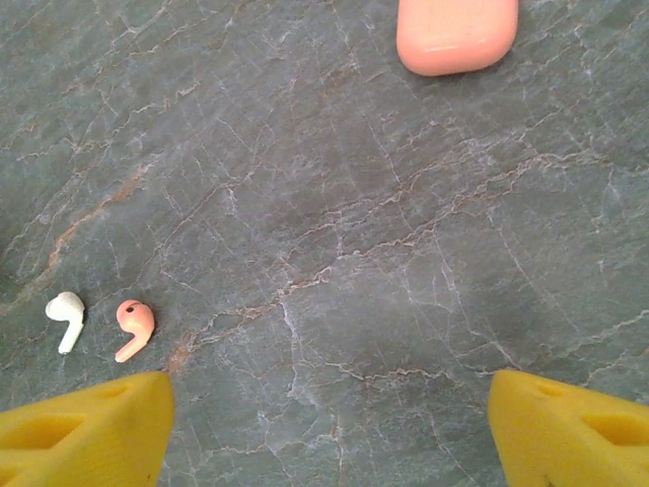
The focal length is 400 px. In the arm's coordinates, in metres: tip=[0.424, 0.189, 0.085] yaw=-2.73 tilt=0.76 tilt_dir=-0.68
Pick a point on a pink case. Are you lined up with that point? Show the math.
Pink case: at (456, 32)
Spot straight below the gripper: (397, 363)
Offset right in the image: about 0.032 m
Offset up in the image: about 0.121 m
Image right, in the arm's axes = (cos(yaw), sin(yaw)) = (cos(-2.73), sin(-2.73)) = (-0.916, -0.400)
Image up, in the arm's axes = (-sin(yaw), cos(yaw)) = (0.400, -0.916)
Move = offset right * image right + offset up * image up = 0.032 * (-0.916, -0.400) + 0.121 * (0.400, -0.916) = (0.019, -0.124) m
New position = tip + move = (0.424, 0.189) + (0.019, -0.124) = (0.443, 0.065) m
Distance to move = sqrt(0.019^2 + (-0.124)^2) = 0.125 m
Lined up (within 0.02 m)? 0.125 >= 0.02, so no
